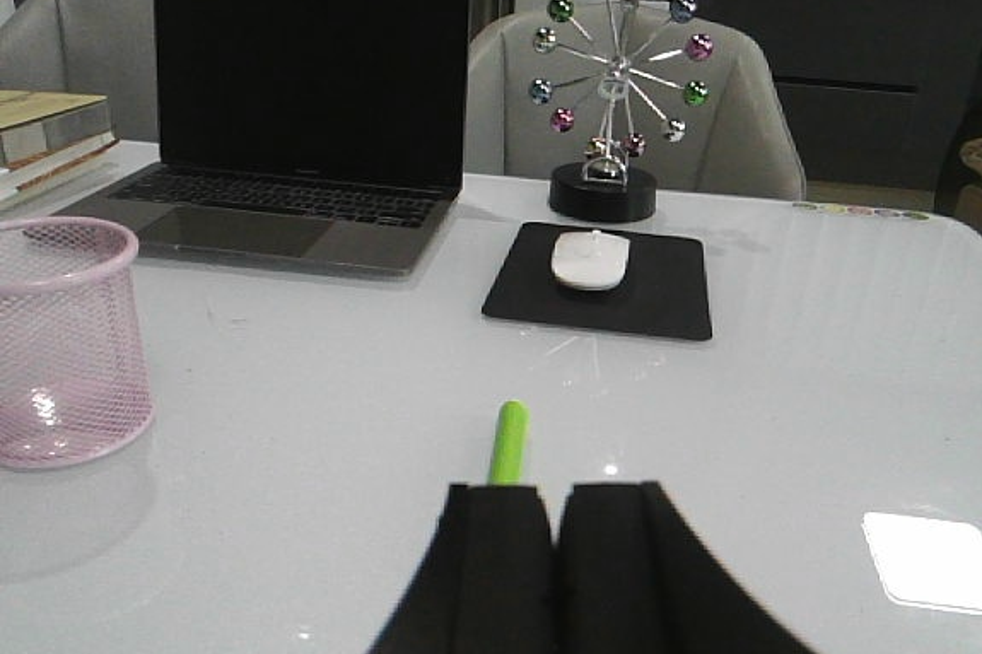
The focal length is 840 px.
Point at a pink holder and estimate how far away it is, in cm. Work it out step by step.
Position in the image: (74, 374)
Endpoints: (75, 217), (75, 461)
Apparent size = 461 - 217 = 244 px
Actual size ≈ 12.7 cm
Distance = focal length · actual size / apparent size = 840 · 12.7 / 244 = 43.7 cm
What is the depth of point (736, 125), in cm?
99.0
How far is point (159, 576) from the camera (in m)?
0.351
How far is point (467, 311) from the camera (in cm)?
59.9
